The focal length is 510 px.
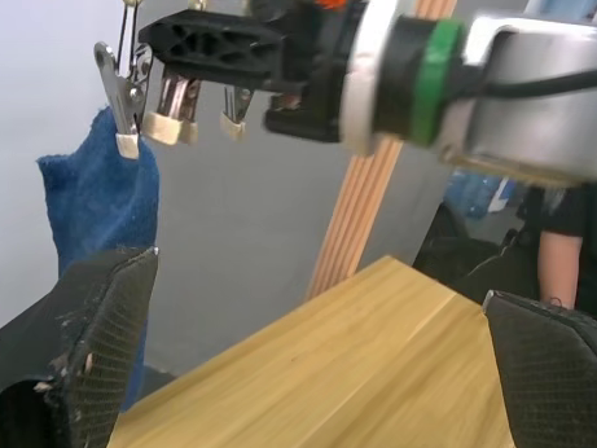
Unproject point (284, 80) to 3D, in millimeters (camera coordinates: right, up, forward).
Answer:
(-6, 53, 192)

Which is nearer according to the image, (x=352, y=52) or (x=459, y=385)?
(x=352, y=52)

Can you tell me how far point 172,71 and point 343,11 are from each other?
0.230ft

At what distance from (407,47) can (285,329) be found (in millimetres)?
366

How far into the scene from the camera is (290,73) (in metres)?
0.192

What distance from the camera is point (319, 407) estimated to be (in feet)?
1.368

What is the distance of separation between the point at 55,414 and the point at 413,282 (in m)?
0.571

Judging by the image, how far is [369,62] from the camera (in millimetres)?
187

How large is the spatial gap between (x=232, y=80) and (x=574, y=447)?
167mm

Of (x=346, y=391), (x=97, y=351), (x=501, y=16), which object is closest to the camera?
(x=97, y=351)

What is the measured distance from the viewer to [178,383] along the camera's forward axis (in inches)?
16.42

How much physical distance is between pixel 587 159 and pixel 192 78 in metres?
0.153

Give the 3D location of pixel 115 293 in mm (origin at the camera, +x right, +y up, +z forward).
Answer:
(-28, -11, 76)

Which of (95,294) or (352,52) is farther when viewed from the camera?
(352,52)

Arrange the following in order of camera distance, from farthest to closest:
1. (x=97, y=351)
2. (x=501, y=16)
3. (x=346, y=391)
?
1. (x=346, y=391)
2. (x=501, y=16)
3. (x=97, y=351)

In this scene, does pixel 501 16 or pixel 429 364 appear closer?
pixel 501 16

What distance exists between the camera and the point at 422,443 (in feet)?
1.292

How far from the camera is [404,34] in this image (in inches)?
7.42

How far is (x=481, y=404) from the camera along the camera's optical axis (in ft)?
1.426

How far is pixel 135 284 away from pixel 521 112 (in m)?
0.156

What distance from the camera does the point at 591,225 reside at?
3.090 feet

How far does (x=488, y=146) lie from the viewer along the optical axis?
0.193 meters

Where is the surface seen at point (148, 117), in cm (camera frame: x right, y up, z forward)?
(-6.6, 4.7, 22.4)
